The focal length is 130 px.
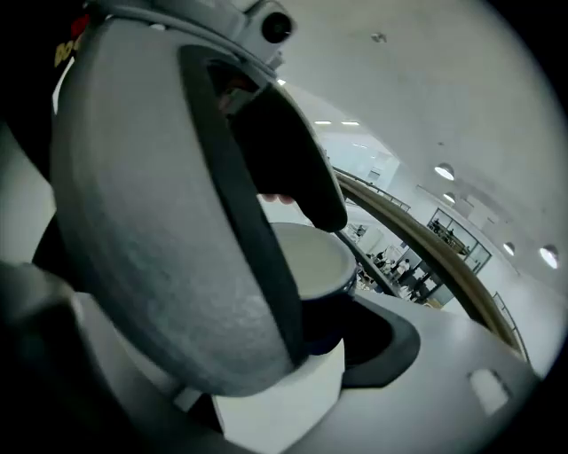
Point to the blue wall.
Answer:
(333, 306)

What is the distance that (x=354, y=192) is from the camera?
0.503 meters

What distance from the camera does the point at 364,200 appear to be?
1.510ft

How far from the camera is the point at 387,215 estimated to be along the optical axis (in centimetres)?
37.6
